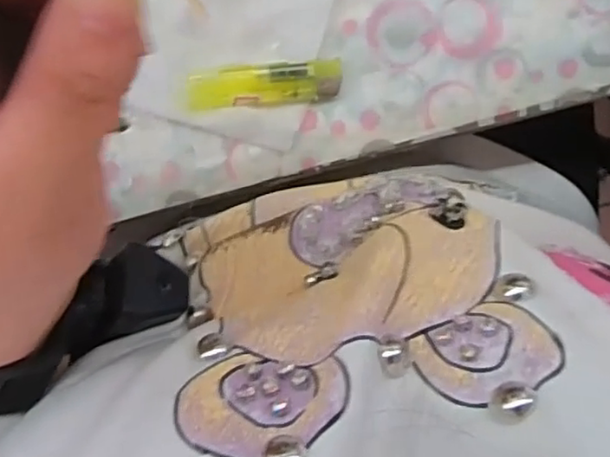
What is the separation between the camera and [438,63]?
33.9 cm

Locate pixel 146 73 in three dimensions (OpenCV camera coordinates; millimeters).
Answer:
(-78, -77, 313)

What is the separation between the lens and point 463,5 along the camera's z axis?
332 millimetres

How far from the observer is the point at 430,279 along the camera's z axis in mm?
243

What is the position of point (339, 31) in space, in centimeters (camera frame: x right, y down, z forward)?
(1.7, -10.1, 32.9)

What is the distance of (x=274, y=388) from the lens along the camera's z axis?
21.2 centimetres

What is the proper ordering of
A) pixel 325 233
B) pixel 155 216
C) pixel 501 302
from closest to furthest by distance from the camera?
pixel 501 302 < pixel 325 233 < pixel 155 216

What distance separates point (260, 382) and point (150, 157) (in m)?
0.16

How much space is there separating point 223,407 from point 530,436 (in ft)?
0.31

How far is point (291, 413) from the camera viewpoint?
203 millimetres

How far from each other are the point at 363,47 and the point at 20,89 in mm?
233

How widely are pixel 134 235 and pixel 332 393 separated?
0.23 metres

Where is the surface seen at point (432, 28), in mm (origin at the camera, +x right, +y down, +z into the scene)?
(66, -103, 335)

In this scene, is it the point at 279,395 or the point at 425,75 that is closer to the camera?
the point at 279,395

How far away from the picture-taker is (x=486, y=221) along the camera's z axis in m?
0.26

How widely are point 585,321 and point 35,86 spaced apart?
0.613ft

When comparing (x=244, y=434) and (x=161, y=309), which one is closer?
(x=244, y=434)

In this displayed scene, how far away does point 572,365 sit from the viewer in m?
0.21

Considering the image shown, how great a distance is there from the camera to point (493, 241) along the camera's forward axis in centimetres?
25.5

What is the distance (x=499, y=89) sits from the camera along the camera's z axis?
1.126 feet

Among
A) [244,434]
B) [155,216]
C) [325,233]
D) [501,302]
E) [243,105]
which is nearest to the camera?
[244,434]

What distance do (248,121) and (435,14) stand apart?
0.365 ft

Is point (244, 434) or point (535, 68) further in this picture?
point (535, 68)
